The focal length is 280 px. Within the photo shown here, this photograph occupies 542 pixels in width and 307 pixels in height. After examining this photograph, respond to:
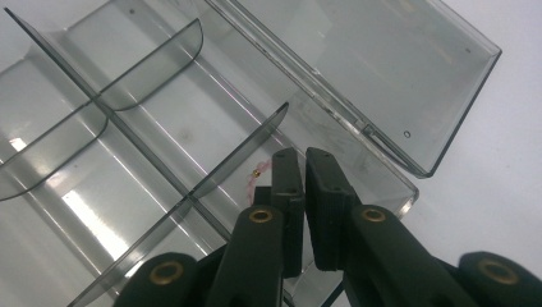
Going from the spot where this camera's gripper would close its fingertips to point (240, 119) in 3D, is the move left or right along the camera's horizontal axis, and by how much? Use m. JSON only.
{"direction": "left", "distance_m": 0.024}

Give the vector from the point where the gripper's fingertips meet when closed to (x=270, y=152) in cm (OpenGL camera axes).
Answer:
(-0.9, 0.7, -2.9)

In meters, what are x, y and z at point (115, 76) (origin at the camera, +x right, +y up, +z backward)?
(-0.081, 0.040, -0.144)

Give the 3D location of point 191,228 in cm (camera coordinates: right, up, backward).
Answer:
(-3.7, -3.5, -12.9)

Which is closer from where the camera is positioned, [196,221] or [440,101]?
[196,221]

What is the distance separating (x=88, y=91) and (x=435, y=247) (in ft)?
0.616

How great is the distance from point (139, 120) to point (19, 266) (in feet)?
0.268

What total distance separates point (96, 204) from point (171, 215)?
44 mm

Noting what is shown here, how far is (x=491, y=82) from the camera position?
16.5cm

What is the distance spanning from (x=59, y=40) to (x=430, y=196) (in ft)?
0.701

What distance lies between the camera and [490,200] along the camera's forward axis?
14.8 cm

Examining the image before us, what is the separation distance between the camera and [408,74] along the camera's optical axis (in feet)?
0.523

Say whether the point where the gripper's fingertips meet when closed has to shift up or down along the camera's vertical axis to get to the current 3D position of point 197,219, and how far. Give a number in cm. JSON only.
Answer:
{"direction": "down", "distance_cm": 2.4}

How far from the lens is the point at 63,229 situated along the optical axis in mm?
125

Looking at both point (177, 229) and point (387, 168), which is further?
point (177, 229)

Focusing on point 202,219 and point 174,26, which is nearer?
point 202,219

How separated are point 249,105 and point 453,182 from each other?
11.6 cm

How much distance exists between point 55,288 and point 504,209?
22.3 centimetres

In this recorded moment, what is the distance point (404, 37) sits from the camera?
16.5 centimetres

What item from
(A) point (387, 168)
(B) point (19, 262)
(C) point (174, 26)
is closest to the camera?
(A) point (387, 168)

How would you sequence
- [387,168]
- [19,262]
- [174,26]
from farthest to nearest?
1. [174,26]
2. [19,262]
3. [387,168]

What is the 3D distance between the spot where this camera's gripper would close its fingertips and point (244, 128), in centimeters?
4.2

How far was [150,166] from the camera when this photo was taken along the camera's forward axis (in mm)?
133

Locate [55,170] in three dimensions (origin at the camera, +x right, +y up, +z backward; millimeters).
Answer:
(-101, -8, -130)

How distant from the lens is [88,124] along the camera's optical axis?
12.5 cm

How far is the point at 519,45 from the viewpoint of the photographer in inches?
6.81

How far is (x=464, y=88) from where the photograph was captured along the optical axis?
0.161 meters
